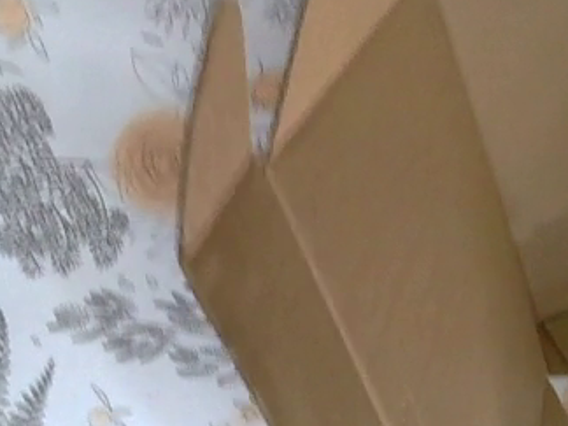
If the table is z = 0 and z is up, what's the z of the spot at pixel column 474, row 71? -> 0.018 m
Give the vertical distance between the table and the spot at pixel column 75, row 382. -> 0.000 m
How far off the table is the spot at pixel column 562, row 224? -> 0.017 m
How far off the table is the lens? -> 0.267 m
